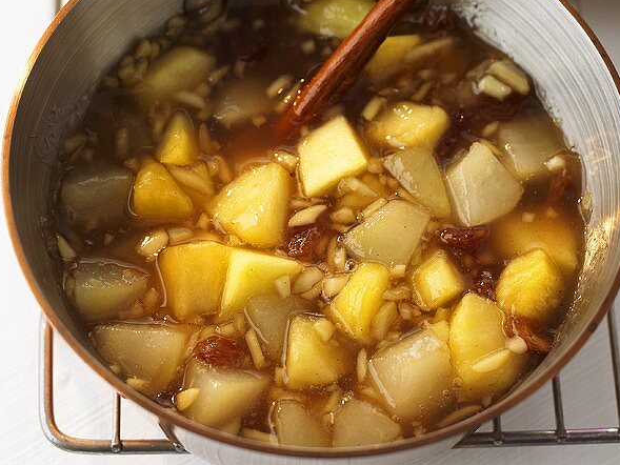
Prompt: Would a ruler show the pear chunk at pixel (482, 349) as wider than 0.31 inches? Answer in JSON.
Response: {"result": true}

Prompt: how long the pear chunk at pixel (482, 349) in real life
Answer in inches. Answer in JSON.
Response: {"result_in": 1.1}

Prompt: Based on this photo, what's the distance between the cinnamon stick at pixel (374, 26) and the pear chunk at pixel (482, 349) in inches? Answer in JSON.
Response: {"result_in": 3.5}

